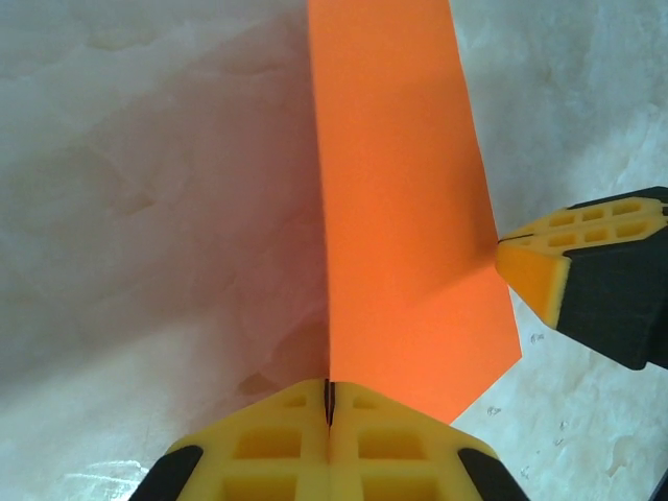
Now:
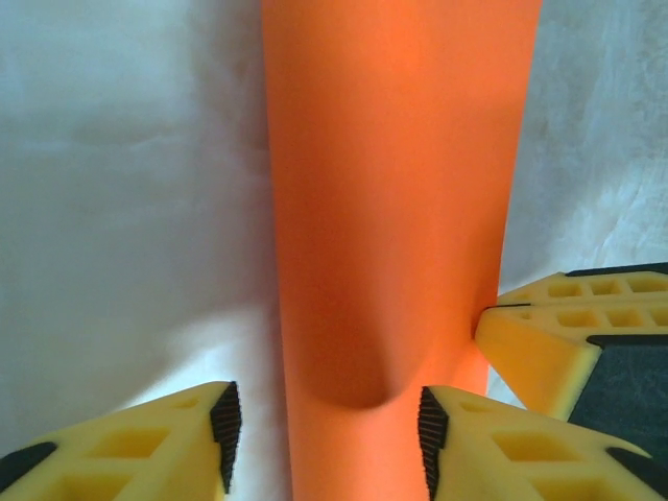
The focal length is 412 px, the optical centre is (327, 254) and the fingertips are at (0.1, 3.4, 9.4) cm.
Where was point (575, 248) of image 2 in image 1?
[590, 182]
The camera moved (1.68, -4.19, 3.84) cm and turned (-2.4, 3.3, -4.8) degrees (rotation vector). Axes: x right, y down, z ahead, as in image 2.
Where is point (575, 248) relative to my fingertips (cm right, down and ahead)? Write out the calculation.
Match in image 1: (590, 182)
Lens distortion: small
Corrected for the turn = (590, 182) rotated by (2.4, -3.3, 4.8) degrees = (565, 188)
Disparity in y = 188 - 248 = -60 px
Pixels from centre = 188 - 254 = -66 px
Depth = (focal length * move down - pixels from centre * move ahead) / disparity = (412 * (-4.19) - (-66) * 3.84) / (-60) = (-1726.28 - (-253.44)) / (-60) = -1472.84 / (-60) = 24.5 cm
Right of the camera ~ 15.0 cm
Down from the camera ~ -0.3 cm
From the fingertips = (right, down, depth) - fingertips = (15.0, -0.3, 24.5) - (0.1, 3.4, 9.4) = (14.9, -3.7, 15.1) cm
Would closing now pinch that exact spot? no
